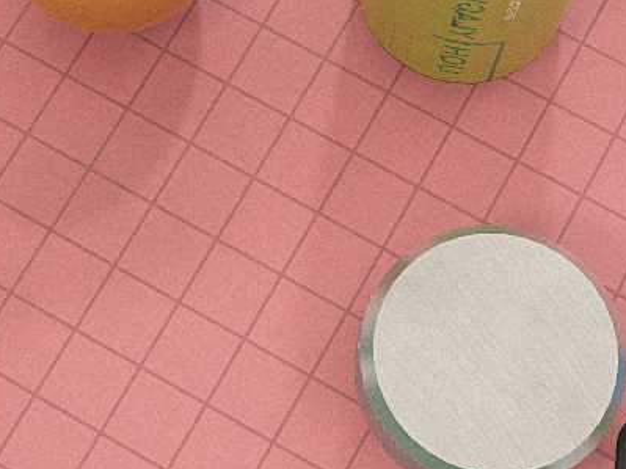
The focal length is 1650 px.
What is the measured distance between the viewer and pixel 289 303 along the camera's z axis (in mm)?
560

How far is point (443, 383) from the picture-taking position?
1.703ft

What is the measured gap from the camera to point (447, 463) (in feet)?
1.681

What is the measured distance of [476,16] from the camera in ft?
1.715
